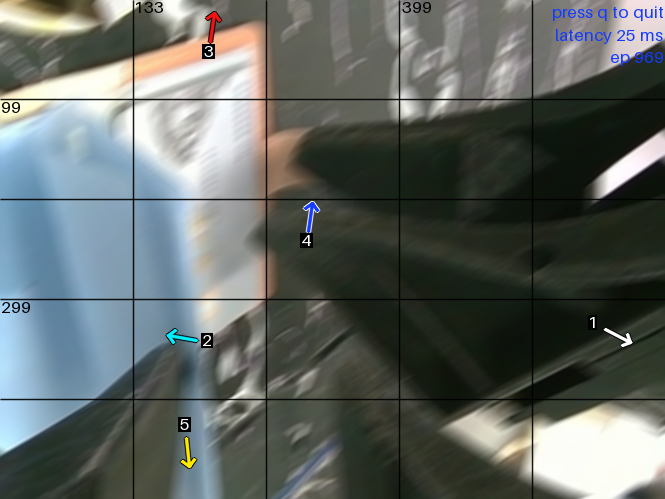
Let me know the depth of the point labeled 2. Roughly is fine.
146 mm.

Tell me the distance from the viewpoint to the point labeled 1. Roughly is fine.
167 mm.

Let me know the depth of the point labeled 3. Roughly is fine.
206 mm.

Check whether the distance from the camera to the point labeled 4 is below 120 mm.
No.

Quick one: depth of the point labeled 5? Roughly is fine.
163 mm.

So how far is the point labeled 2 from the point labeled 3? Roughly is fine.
108 mm.

